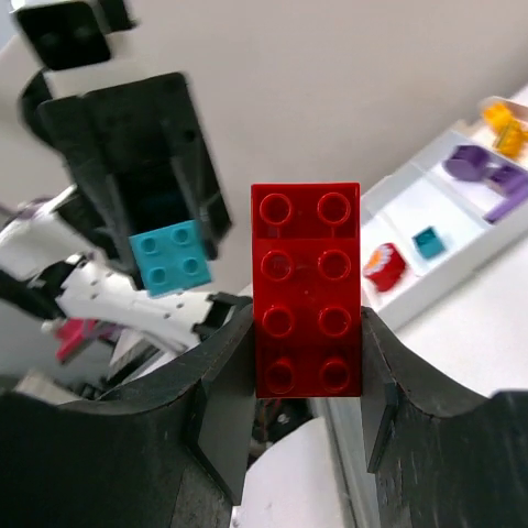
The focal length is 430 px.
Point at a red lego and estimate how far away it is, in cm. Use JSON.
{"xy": [306, 222], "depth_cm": 12.5}
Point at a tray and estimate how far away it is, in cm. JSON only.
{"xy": [418, 197], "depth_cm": 68.9}
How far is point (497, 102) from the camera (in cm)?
64.2
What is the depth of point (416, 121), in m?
0.764
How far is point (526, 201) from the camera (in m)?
0.480
